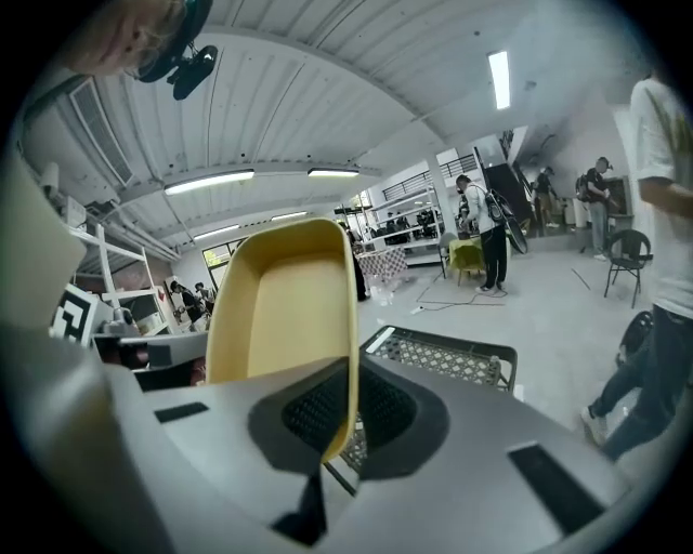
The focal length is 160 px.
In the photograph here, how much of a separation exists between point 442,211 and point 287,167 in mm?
3514

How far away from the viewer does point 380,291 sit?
337.4 centimetres

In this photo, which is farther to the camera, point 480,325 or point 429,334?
point 480,325

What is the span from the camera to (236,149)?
5.434 ft

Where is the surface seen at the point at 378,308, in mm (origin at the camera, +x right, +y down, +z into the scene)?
(433, 561, 2614)

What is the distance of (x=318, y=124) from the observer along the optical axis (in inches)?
71.65

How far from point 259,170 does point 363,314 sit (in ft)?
9.530

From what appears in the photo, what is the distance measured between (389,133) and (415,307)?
10.186 ft

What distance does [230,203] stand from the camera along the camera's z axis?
3.015 m

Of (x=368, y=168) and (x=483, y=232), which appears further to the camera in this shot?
(x=368, y=168)

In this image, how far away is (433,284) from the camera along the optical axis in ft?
9.149

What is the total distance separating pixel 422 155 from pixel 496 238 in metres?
3.039

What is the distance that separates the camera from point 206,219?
2927mm

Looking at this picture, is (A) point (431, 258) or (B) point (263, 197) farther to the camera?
(A) point (431, 258)

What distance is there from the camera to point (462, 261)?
2238 millimetres

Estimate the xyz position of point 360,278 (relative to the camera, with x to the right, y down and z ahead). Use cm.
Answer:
(15.0, 7.3, 300.0)

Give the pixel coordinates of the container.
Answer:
(285, 315)

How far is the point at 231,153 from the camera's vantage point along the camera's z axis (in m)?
1.657
